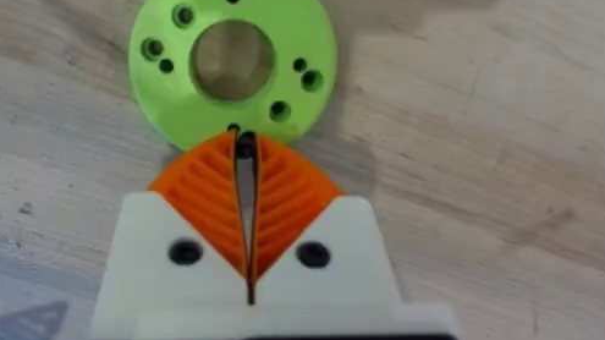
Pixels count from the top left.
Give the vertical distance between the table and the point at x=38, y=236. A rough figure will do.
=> 0 inches
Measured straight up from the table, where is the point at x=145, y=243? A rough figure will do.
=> 4 inches
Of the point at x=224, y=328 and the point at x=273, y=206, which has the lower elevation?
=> the point at x=273, y=206
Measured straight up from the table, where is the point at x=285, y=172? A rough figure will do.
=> 3 inches
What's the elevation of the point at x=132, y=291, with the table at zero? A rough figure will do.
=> 5 inches
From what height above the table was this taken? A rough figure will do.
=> 8 inches
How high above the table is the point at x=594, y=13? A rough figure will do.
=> 0 inches
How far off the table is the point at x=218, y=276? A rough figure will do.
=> 5 inches
